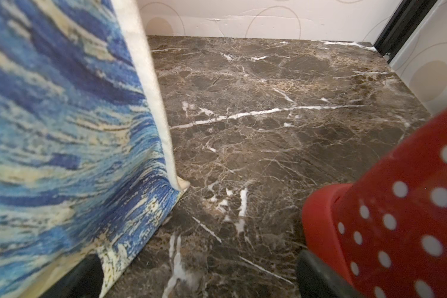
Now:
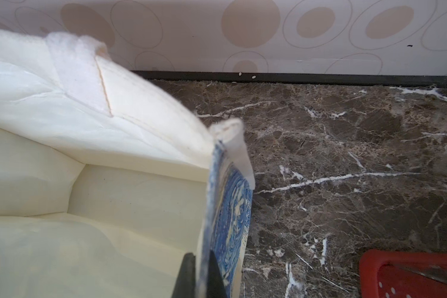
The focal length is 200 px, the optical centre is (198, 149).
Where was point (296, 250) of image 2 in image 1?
[194, 210]
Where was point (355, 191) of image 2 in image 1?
[286, 125]
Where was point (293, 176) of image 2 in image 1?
[199, 112]
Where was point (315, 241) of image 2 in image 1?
[228, 194]
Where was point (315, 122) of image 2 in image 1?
[233, 64]
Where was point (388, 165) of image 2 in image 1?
[324, 99]
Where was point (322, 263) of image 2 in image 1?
[240, 231]
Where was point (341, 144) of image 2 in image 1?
[263, 81]
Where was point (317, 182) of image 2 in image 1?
[232, 118]
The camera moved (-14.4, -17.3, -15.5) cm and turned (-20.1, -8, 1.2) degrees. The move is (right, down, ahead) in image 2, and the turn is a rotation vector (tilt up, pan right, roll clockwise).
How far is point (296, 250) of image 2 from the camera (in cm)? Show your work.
Match in image 1: (194, 210)
Lens distortion: small, but non-square pixels can throw off triangulation
Depth ≈ 33.7 cm
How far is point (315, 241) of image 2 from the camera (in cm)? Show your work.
Match in image 1: (228, 194)
Lens distortion: small, but non-square pixels can throw off triangulation
Depth ≈ 33.7 cm
